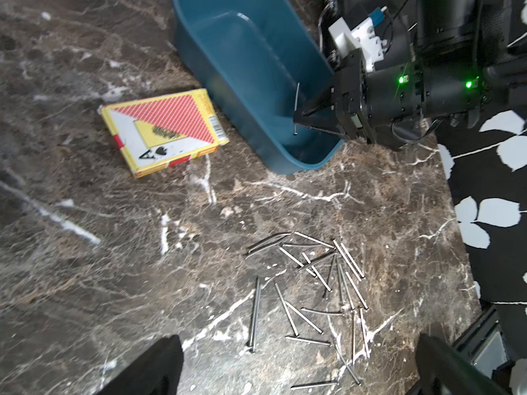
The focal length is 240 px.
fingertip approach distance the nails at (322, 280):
21.2 centimetres.
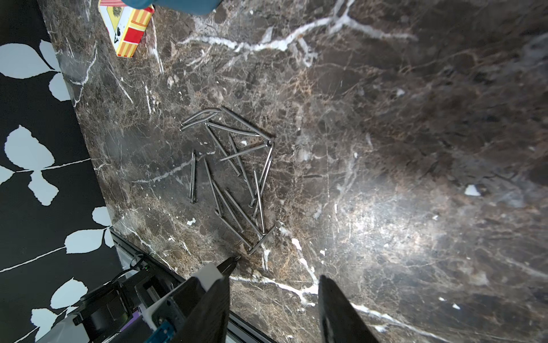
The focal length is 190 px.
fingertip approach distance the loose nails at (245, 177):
12.6 centimetres.
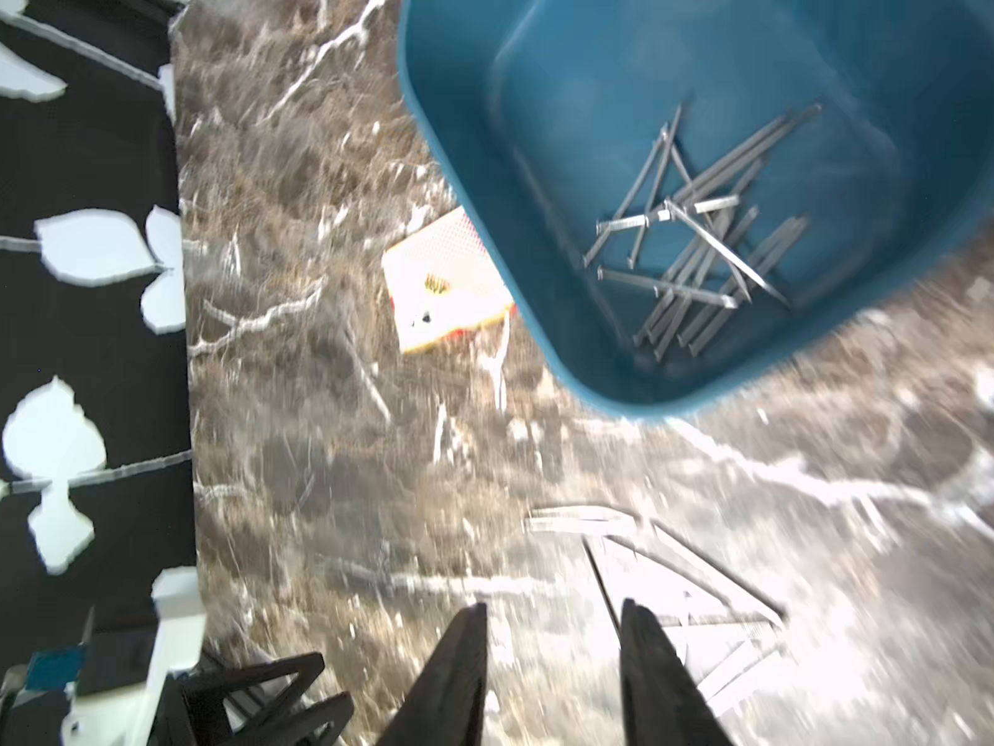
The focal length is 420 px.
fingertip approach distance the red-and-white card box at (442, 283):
21.1 centimetres.
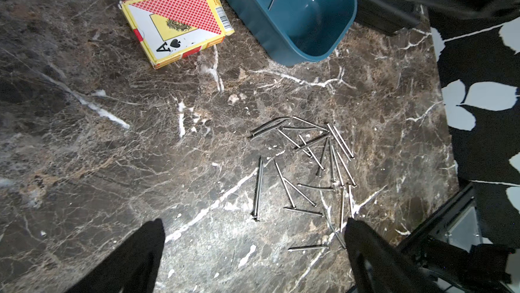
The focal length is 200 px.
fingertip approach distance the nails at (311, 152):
19.7 centimetres.
